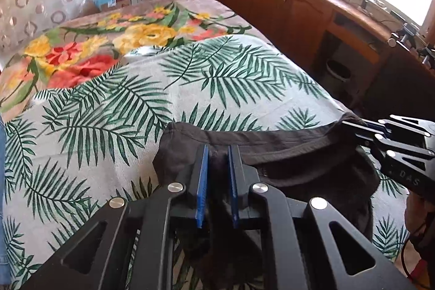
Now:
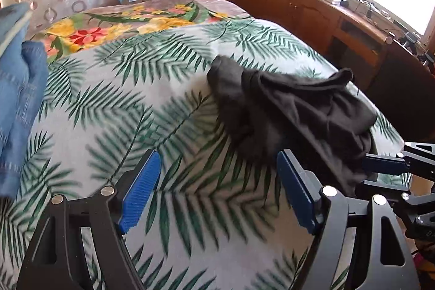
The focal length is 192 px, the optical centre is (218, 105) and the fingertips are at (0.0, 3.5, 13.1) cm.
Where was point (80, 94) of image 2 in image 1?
[32, 176]
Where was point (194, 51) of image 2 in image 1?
[146, 106]
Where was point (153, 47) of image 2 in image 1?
[100, 103]
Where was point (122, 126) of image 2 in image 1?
[73, 225]
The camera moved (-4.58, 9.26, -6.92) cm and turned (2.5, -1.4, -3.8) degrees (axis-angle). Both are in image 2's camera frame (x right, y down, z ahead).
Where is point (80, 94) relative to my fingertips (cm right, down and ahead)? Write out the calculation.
In image 1: (32, 176)
Lens distortion: too large to triangulate
Depth: about 20.9 cm
Right of the camera: about -18.6 cm
Down from the camera: about -1.4 cm
From the fingertips = (right, down, depth) - fingertips = (-18.6, -1.4, 20.9) - (0.0, 3.5, 13.1) = (-18.6, -4.9, 7.8) cm
If I closed now, would that point be between the fingertips? no
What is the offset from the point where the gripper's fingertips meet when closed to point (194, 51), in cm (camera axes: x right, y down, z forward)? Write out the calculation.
In image 1: (146, 106)
Lens distortion: small
Corrected for the turn = (146, 106) rotated by (-2.5, 1.4, 3.8) degrees = (151, 110)
Shift in y = 110 - 51 = 59 px
Pixels from centre = 110 - 105 = 5 px
Depth = (focal length * move down - pixels from centre * move ahead) / shift = (192 * 9.26 - 5 * (-6.92)) / 59 = (1777.92 - (-34.6)) / 59 = 1812.52 / 59 = 30.7 cm
Right of the camera: about -4.0 cm
Down from the camera: about -8.9 cm
From the fingertips = (right, down, depth) - fingertips = (-4.0, -8.9, 30.7) - (0.0, 3.5, 13.1) = (-4.0, -12.4, 17.6) cm
If I closed now, would that point be between the fingertips? no
